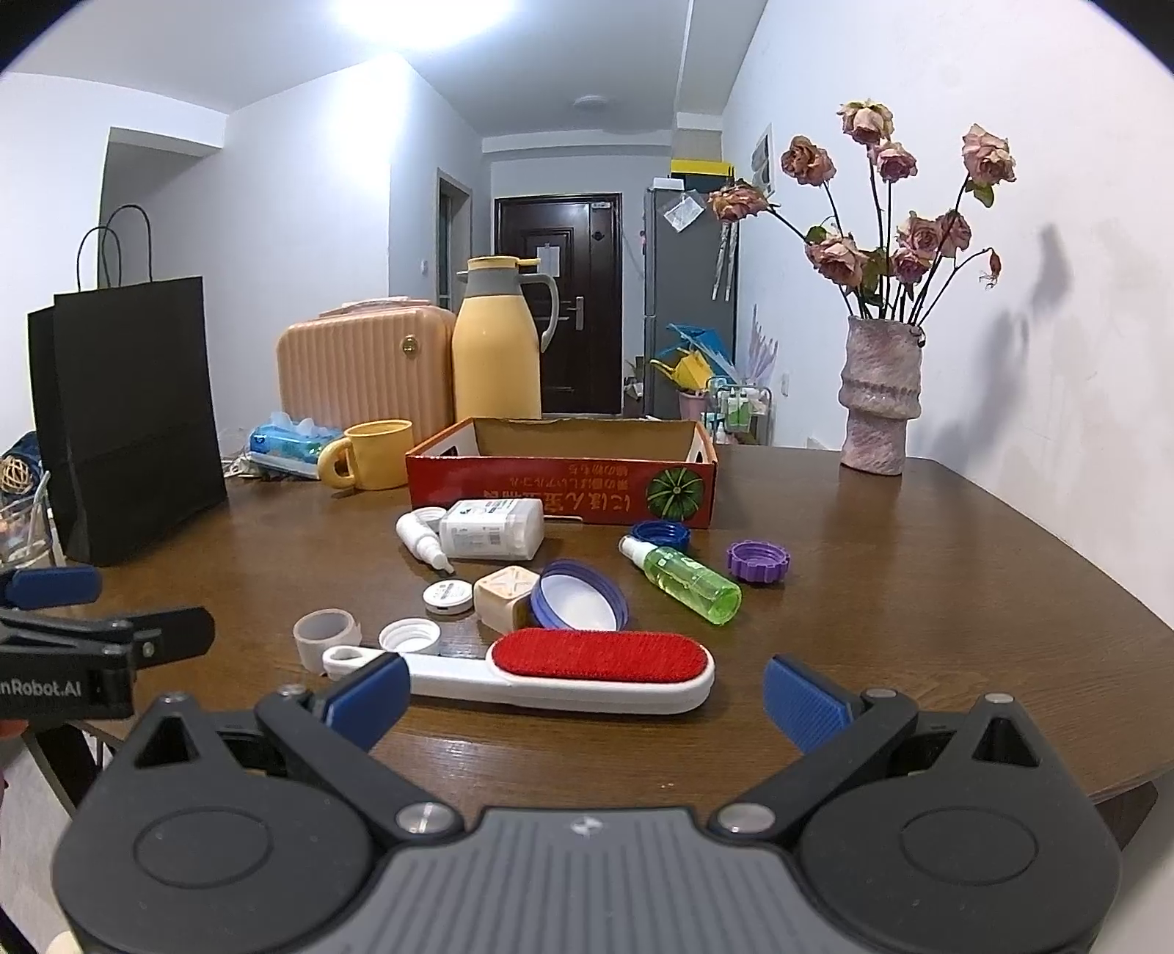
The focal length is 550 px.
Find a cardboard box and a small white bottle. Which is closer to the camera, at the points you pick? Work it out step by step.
Cardboard box: pixel (601, 472), depth ≈ 54.2 cm
Small white bottle: pixel (478, 528), depth ≈ 46.9 cm
Depths: 46.9 < 54.2
Answer: small white bottle
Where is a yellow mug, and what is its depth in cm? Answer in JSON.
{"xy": [365, 459], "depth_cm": 66.8}
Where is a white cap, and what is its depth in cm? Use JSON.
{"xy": [633, 548], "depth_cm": 46.1}
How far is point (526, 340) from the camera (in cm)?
80.1
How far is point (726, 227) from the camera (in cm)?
285.4
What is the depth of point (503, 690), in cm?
29.3
